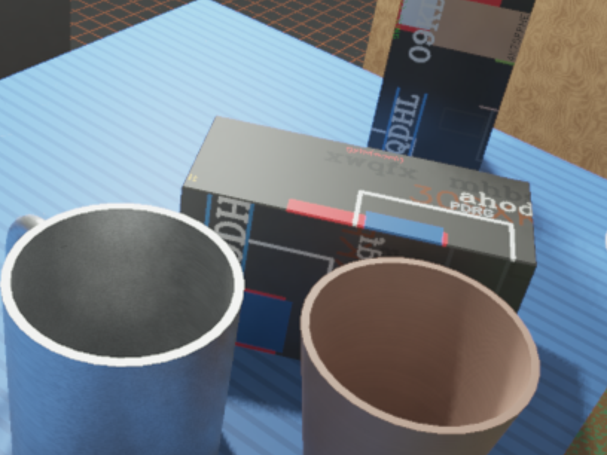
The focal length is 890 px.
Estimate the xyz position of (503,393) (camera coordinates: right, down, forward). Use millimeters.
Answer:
(79, 65, 357)

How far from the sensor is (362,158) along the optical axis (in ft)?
1.396

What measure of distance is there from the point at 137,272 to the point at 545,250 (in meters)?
0.269

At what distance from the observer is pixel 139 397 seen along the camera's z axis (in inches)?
12.04

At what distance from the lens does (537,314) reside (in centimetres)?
49.5

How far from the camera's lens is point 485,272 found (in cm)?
38.8

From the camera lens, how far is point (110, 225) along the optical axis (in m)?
0.363

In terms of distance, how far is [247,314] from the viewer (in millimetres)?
425

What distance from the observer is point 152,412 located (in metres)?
0.313

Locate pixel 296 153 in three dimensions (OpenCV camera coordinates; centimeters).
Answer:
(-0.3, -3.5, 42.0)

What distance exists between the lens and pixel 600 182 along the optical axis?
2.009 ft

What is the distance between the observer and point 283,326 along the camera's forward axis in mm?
426

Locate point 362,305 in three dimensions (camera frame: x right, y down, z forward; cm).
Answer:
(2.5, 3.3, 38.1)
